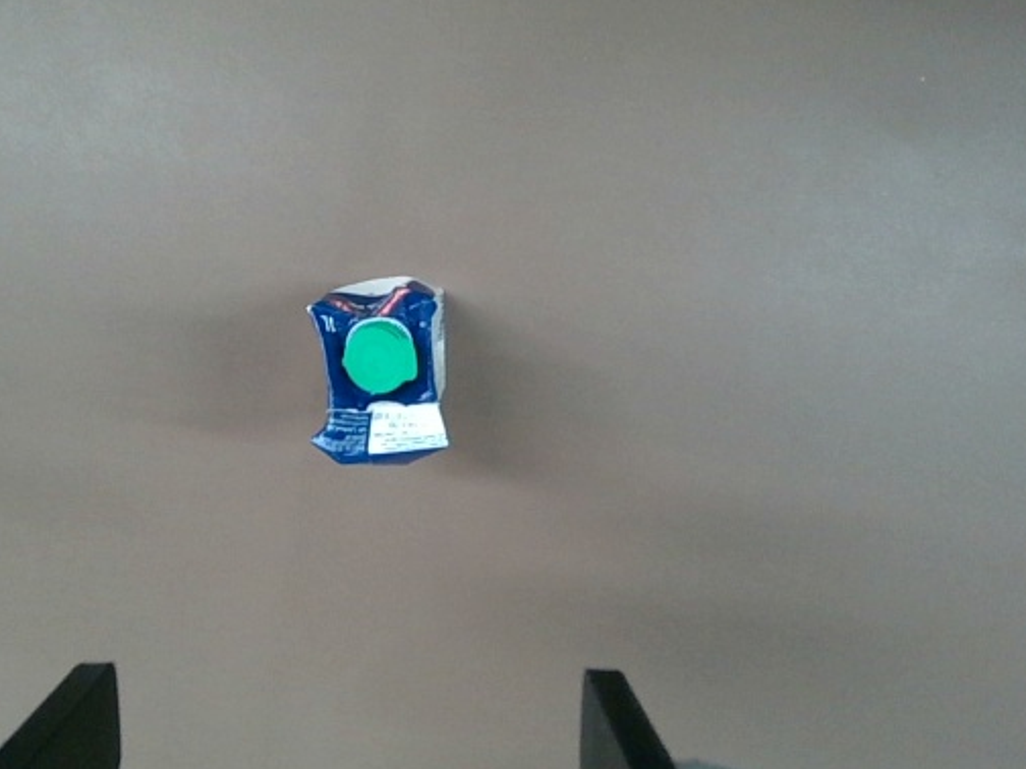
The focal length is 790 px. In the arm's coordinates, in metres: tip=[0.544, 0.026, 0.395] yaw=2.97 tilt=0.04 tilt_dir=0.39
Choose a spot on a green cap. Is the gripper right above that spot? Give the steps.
Green cap: pixel (379, 359)
Where the gripper would land: (398, 468)
Gap right in the picture: about -0.007 m
Gap up in the picture: about 0.053 m
Picture right, in the arm's axes = (cos(yaw), sin(yaw)) = (cos(2.97), sin(2.97)) = (-0.985, 0.171)
Picture up, in the arm's axes = (-sin(yaw), cos(yaw)) = (-0.171, -0.985)
Move = gap right * picture right + gap up * picture up = -0.007 * (-0.985, 0.171) + 0.053 * (-0.171, -0.985) = (-0.002, -0.053) m
Target = tip + move = (0.544, 0.026) + (-0.002, -0.053) = (0.542, -0.027) m
Distance to move = sqrt((-0.002)^2 + (-0.053)^2) = 0.053 m
Lined up (within 0.02 m)? 0.053 >= 0.02, so no
